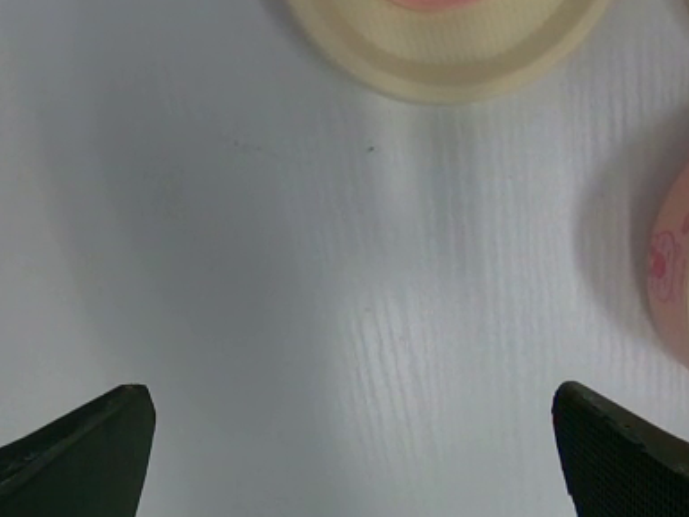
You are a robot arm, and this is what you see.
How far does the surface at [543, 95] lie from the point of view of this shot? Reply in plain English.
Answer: Roughly 24.8 cm from the viewpoint.
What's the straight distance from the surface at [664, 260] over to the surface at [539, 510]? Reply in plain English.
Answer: 11.6 cm or so.
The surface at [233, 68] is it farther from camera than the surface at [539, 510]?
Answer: no
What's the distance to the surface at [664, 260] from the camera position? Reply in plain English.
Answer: It's roughly 24.1 cm from the lens.
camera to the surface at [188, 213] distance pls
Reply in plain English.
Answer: 25.2 cm from the camera.
